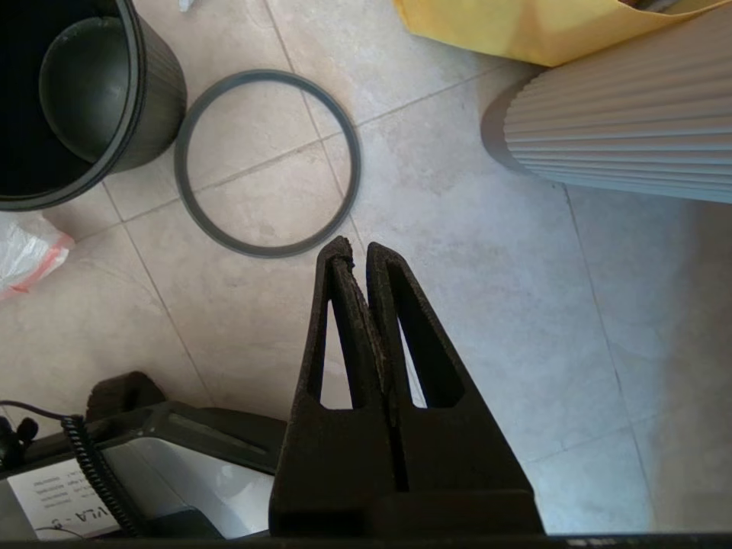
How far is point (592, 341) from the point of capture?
802mm

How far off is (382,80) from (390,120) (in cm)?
5.4

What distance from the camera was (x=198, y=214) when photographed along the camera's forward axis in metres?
0.690

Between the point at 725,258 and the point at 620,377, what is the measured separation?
23.9 cm

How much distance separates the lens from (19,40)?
21.92 inches

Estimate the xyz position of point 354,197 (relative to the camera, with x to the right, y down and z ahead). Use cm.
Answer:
(-1.8, -11.2, 71.0)

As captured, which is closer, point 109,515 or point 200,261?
point 109,515

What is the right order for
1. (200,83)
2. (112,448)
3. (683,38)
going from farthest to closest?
(200,83) > (112,448) > (683,38)

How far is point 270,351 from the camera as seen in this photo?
751 millimetres

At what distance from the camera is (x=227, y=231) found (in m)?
0.703

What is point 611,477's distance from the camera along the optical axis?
0.864 meters

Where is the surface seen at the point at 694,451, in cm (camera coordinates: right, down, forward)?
(55.2, 30.0, 86.6)

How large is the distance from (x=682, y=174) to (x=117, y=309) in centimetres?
70.5

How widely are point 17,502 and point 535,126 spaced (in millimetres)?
694

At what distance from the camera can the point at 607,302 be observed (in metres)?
0.788

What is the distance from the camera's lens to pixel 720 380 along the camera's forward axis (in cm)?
83.8

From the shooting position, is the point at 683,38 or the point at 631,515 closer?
the point at 683,38
